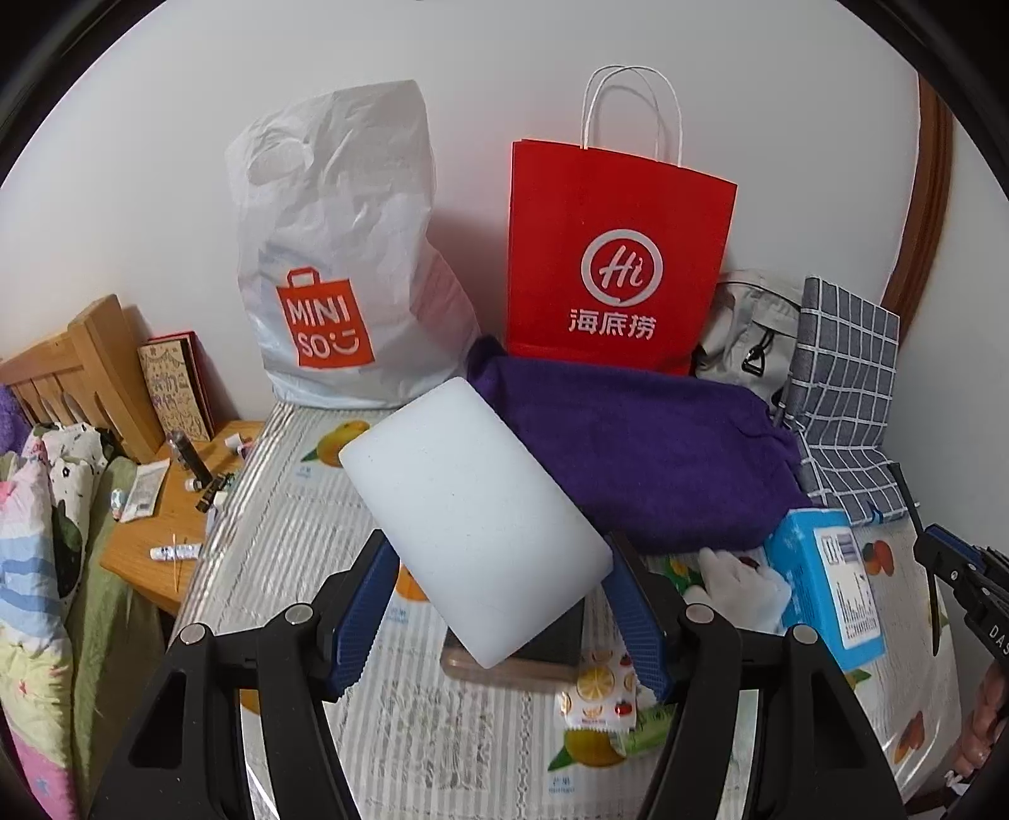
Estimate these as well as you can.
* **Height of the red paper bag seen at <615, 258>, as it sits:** 10.4 inches
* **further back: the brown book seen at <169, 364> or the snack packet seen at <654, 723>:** the brown book
